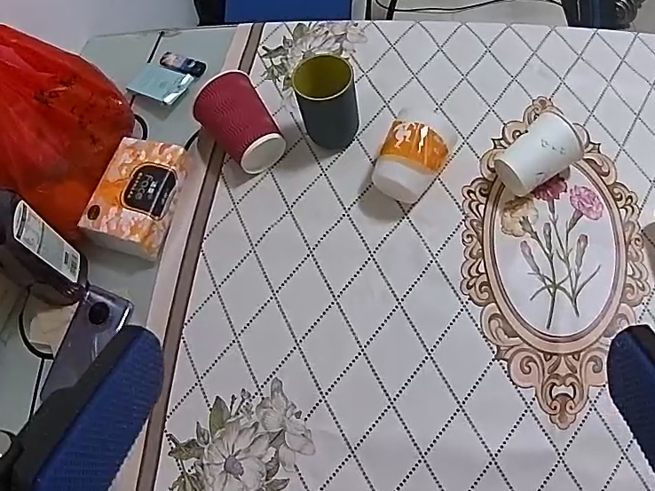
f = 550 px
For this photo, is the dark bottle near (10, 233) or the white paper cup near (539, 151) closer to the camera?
the dark bottle

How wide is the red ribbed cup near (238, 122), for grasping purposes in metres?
about 0.07 m

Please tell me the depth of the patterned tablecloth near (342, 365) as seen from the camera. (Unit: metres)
about 0.52 m

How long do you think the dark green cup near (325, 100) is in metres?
about 0.12 m

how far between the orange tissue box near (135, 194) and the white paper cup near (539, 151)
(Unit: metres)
about 0.46 m

